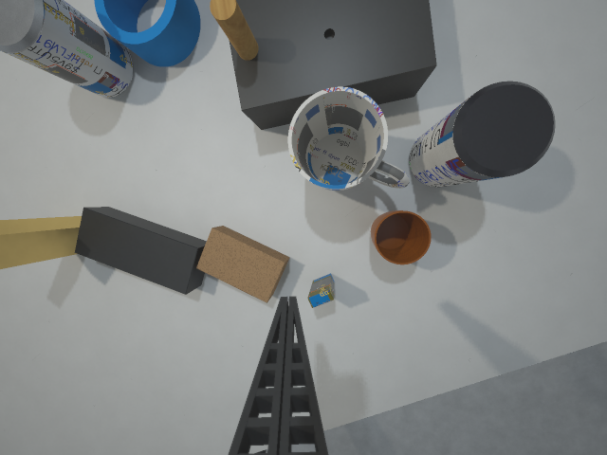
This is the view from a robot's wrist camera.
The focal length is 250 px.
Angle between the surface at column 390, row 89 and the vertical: 0 degrees
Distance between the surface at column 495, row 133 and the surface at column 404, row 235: 5.8 in
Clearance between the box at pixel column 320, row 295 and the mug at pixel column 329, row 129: 4.0 in
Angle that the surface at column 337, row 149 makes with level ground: 0 degrees
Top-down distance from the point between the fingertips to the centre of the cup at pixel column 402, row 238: 3.5 in
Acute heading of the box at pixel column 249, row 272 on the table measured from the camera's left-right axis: 24 degrees
